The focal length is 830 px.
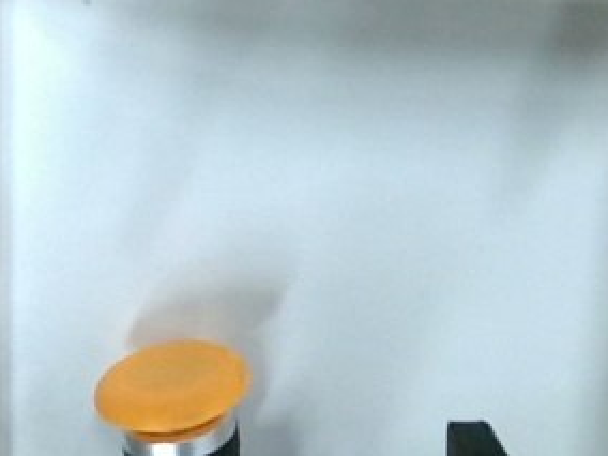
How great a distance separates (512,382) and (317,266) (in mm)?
67

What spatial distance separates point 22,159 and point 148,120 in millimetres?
34

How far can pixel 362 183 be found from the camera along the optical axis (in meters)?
0.223

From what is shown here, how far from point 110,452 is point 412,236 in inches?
3.99

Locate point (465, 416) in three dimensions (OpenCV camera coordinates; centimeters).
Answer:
(4.5, 5.3, 24.5)

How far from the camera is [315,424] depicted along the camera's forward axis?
0.239m

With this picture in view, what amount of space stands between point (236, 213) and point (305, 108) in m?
0.033

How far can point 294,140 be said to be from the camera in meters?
0.218

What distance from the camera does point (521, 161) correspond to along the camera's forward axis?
0.228 m

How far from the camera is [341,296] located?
230 millimetres

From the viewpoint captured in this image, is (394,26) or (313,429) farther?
(313,429)

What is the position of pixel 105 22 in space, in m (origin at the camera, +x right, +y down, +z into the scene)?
(-0.050, -0.052, 0.203)

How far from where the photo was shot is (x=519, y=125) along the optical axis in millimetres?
225

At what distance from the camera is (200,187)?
0.711ft

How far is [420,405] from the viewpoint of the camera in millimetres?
242

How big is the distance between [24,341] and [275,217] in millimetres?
74

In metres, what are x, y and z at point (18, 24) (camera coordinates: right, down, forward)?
(-0.071, -0.051, 0.199)

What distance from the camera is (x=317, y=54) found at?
0.213 m

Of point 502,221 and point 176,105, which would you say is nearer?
point 176,105

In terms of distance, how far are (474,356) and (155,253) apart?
0.094 meters
